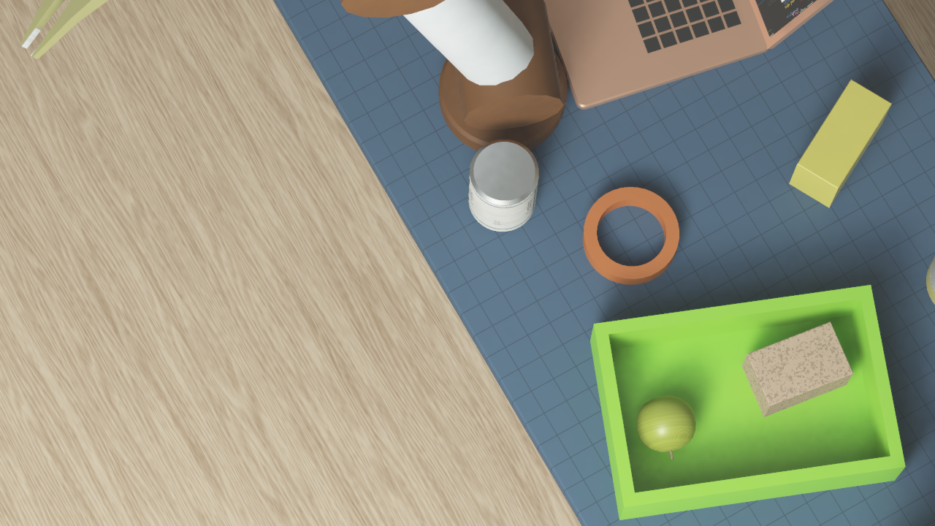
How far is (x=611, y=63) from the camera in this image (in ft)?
10.557

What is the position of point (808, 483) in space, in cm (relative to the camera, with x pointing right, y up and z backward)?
(36.0, -23.3, -304.9)

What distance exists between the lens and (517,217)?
312.9 cm

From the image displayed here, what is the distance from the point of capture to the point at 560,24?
3.229 meters

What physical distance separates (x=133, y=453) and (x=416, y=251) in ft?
1.528

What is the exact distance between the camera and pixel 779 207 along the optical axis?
125.51 inches

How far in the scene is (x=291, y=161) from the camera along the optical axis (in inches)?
154.66

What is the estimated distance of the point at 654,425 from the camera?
3058 mm

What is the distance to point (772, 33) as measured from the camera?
3214mm

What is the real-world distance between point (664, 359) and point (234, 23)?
1.088m

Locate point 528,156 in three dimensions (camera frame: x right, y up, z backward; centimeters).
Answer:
(6.5, 11.4, -308.5)

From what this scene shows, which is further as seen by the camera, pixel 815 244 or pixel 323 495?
pixel 323 495

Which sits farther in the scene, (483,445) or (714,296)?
(483,445)

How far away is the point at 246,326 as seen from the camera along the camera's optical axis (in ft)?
12.685

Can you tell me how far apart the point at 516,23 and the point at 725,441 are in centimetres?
50.9

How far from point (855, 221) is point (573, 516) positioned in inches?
30.76
